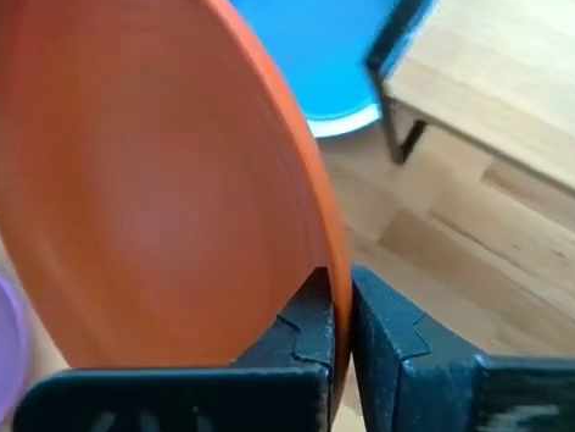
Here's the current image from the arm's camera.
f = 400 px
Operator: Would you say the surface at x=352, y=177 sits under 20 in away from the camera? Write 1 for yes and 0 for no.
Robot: 1
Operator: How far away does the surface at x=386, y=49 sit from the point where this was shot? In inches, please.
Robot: About 6.9 in.
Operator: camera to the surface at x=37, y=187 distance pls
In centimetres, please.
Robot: I'd say 18.2 cm.
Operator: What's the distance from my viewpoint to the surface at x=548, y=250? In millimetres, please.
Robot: Approximately 307 mm.
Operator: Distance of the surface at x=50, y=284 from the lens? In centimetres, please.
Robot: Around 18.6 cm.
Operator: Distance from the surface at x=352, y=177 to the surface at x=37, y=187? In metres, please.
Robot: It's about 0.244 m.
